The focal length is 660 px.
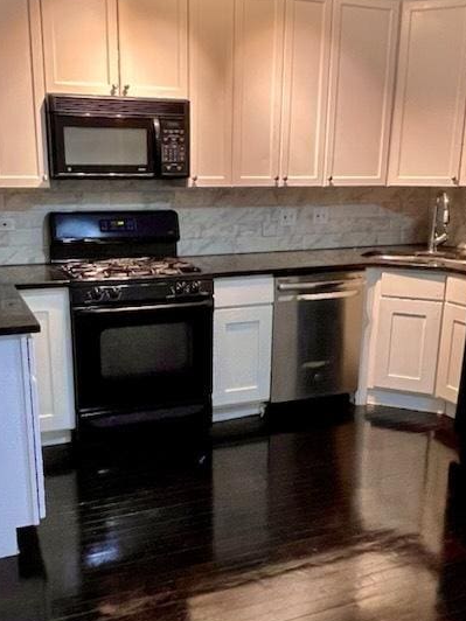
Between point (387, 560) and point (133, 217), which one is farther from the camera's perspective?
point (133, 217)

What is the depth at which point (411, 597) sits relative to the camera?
2.27 m

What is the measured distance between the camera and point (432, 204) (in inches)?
186

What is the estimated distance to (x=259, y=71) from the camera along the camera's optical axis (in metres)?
3.79

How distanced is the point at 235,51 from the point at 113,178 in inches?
38.4

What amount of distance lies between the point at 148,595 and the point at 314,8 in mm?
3230

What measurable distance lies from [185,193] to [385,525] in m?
2.25

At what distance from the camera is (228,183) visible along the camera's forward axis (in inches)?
151

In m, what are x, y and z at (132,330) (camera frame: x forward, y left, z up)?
(3.38, 0.52, -0.11)

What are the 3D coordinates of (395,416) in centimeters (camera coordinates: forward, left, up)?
(402, -99, -65)

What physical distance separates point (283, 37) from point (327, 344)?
1756mm

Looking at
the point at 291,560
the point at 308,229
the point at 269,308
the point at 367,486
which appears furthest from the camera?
the point at 308,229

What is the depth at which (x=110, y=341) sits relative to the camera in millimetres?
3345

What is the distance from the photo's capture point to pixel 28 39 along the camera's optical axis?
327cm

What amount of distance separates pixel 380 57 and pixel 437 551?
2.89 metres

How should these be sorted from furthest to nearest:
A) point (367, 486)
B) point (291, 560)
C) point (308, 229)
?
1. point (308, 229)
2. point (367, 486)
3. point (291, 560)

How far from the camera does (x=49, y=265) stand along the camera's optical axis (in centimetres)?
362

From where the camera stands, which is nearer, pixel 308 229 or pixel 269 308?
pixel 269 308

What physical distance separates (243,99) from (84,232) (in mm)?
1154

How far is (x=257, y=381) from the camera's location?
3810 mm

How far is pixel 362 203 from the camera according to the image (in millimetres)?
4560

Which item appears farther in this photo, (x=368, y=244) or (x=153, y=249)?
(x=368, y=244)

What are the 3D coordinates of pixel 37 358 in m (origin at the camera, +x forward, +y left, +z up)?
(3.21, 0.95, -0.24)
